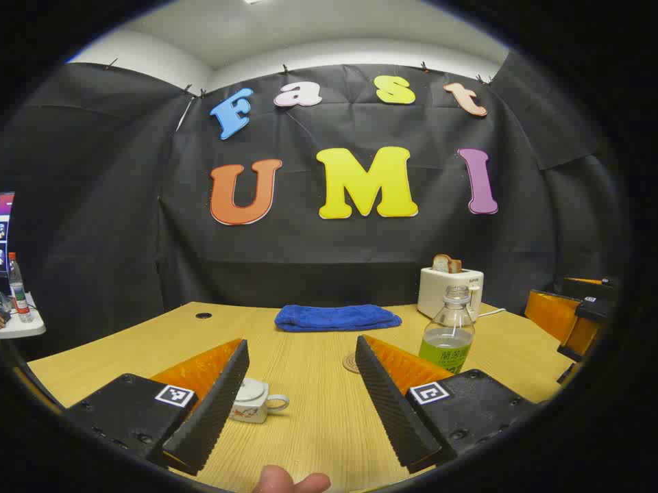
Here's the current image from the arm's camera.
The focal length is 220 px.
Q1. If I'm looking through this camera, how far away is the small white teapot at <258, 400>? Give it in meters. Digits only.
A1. 0.174

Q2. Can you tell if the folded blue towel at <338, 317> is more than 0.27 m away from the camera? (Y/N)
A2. Y.

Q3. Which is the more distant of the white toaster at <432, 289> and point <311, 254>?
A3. point <311, 254>

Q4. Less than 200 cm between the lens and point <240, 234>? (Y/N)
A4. Y.

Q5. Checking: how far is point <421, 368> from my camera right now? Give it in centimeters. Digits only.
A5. 9.5

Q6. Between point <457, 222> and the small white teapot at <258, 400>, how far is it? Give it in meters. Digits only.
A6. 0.754

